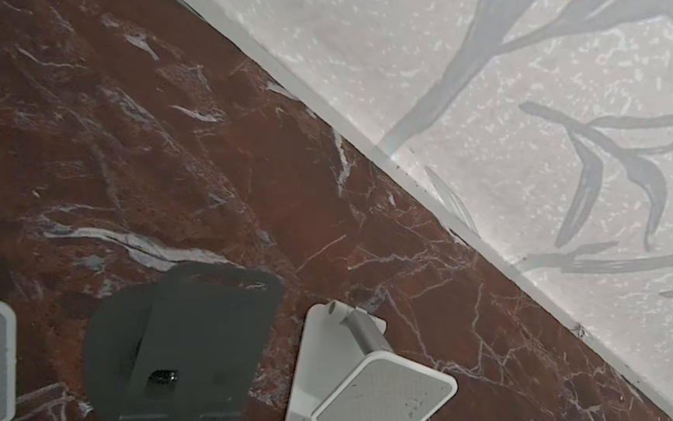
Question: The spot at column 156, row 380 and the spot at column 366, row 324: which of them is farther from the lens? Tell me briefly.
Answer: Probably the spot at column 366, row 324.

Question: How far is the spot at column 595, row 398 from where the picture was taken? Use cm. Tell me briefly.
Answer: About 52.7 centimetres.

Question: What's the depth to the spot at column 451, row 21? Use cm. Tell me briefly.
Answer: The depth is 43.2 centimetres.

Question: The spot at column 215, row 375 — depth? Use cm. Tell me briefly.
Answer: The depth is 28.8 centimetres.

Question: Which is at a greater distance from the camera, the spot at column 670, row 402 or the spot at column 629, row 90? Tell me briefly.
Answer: The spot at column 670, row 402 is the farther one.

Question: What's the spatial distance between the spot at column 215, row 375 and the spot at column 629, row 90? Use cm. Tell me briefly.
Answer: ~37.6 centimetres

